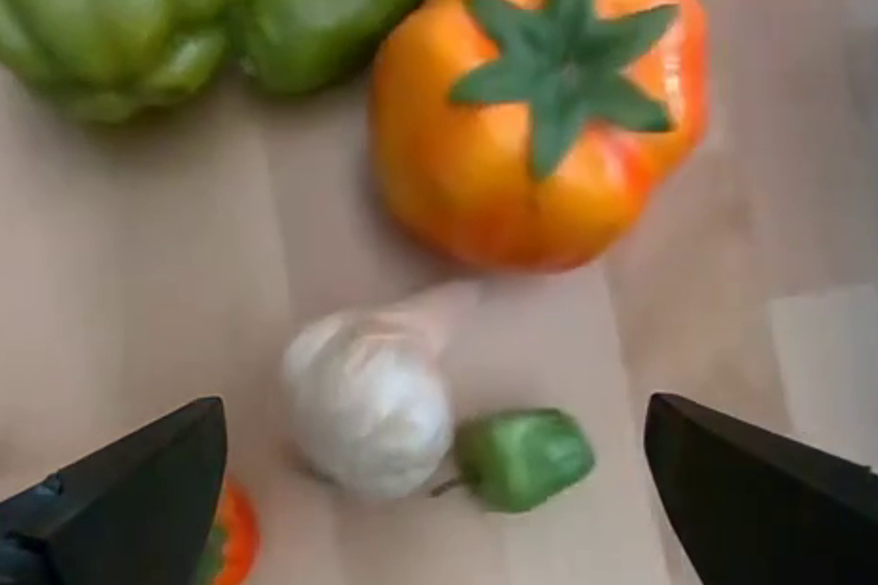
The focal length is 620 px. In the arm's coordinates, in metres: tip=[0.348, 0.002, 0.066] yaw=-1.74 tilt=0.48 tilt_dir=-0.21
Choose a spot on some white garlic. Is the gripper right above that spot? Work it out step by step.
White garlic: at (364, 406)
Where the gripper would land: (423, 421)
Error right in the picture: about -0.014 m
Error up in the picture: about 0.004 m
Picture right, in the arm's axes = (cos(yaw), sin(yaw)) = (cos(-1.74), sin(-1.74)) = (-0.168, -0.986)
Picture up, in the arm's axes = (-sin(yaw), cos(yaw)) = (0.986, -0.168)
Move = error right * picture right + error up * picture up = -0.014 * (-0.168, -0.986) + 0.004 * (0.986, -0.168) = (0.006, 0.013) m
New position = tip + move = (0.348, 0.002) + (0.006, 0.013) = (0.354, 0.015) m
Distance to move = sqrt(0.006^2 + 0.013^2) = 0.014 m
Lined up (within 0.02 m)? 0.014 < 0.02, so yes
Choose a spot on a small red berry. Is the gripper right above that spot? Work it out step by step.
Small red berry: at (229, 536)
Where the gripper would land: (423, 421)
Error right in the picture: about -0.046 m
Error up in the picture: about -0.028 m
Picture right, in the arm's axes = (cos(yaw), sin(yaw)) = (cos(-1.74), sin(-1.74)) = (-0.168, -0.986)
Picture up, in the arm's axes = (-sin(yaw), cos(yaw)) = (0.986, -0.168)
Move = error right * picture right + error up * picture up = -0.046 * (-0.168, -0.986) + (-0.028) * (0.986, -0.168) = (-0.020, 0.050) m
New position = tip + move = (0.348, 0.002) + (-0.020, 0.050) = (0.328, 0.052) m
Distance to move = sqrt((-0.020)^2 + 0.050^2) = 0.054 m
Lined up (within 0.02 m)? 0.054 >= 0.02, so no
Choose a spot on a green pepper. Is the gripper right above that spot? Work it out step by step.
Green pepper: at (180, 38)
Where the gripper would land: (423, 421)
Error right in the picture: about -0.057 m
Error up in the picture: about 0.090 m
Picture right, in the arm's axes = (cos(yaw), sin(yaw)) = (cos(-1.74), sin(-1.74)) = (-0.168, -0.986)
Picture up, in the arm's axes = (-sin(yaw), cos(yaw)) = (0.986, -0.168)
Move = error right * picture right + error up * picture up = -0.057 * (-0.168, -0.986) + 0.090 * (0.986, -0.168) = (0.098, 0.041) m
New position = tip + move = (0.348, 0.002) + (0.098, 0.041) = (0.446, 0.043) m
Distance to move = sqrt(0.098^2 + 0.041^2) = 0.106 m
Lined up (within 0.02 m)? 0.106 >= 0.02, so no
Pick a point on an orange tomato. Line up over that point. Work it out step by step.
Orange tomato: at (540, 120)
Where the gripper would land: (423, 421)
Error right in the picture: about 0.023 m
Error up in the picture: about 0.062 m
Picture right, in the arm's axes = (cos(yaw), sin(yaw)) = (cos(-1.74), sin(-1.74)) = (-0.168, -0.986)
Picture up, in the arm's axes = (-sin(yaw), cos(yaw)) = (0.986, -0.168)
Move = error right * picture right + error up * picture up = 0.023 * (-0.168, -0.986) + 0.062 * (0.986, -0.168) = (0.057, -0.033) m
New position = tip + move = (0.348, 0.002) + (0.057, -0.033) = (0.405, -0.031) m
Distance to move = sqrt(0.057^2 + (-0.033)^2) = 0.066 m
Lined up already (within 0.02 m)? 0.066 >= 0.02, so no
